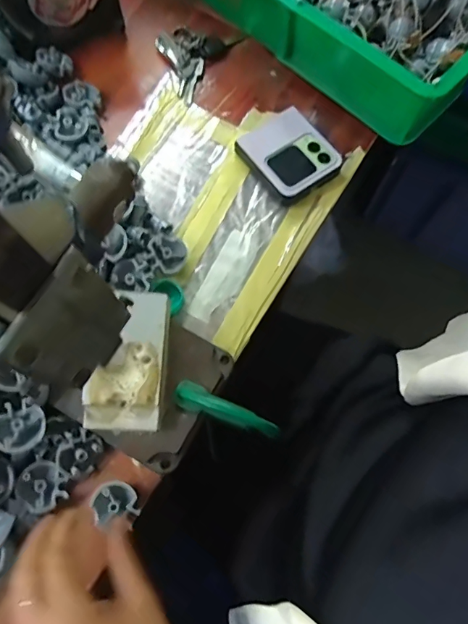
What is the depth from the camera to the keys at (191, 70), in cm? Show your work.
Edges: (244, 37), (187, 105)
Actual size parallel to the image plane ~ 10.0 cm
Size in pixels = sqrt((244 - 187)**2 + (105 - 37)**2) = 89 px
Focal length ~ 440 px
Depth = focal length * actual size / size in pixels = 440 * 10.0 / 89 = 49.4 cm
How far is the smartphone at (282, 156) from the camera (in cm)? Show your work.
Edges: (261, 124), (318, 186)
Actual size parallel to the image plane ~ 8.6 cm
Size in pixels = sqrt((318 - 261)**2 + (186 - 124)**2) = 84 px
Depth = focal length * actual size / size in pixels = 440 * 8.6 / 84 = 45.0 cm
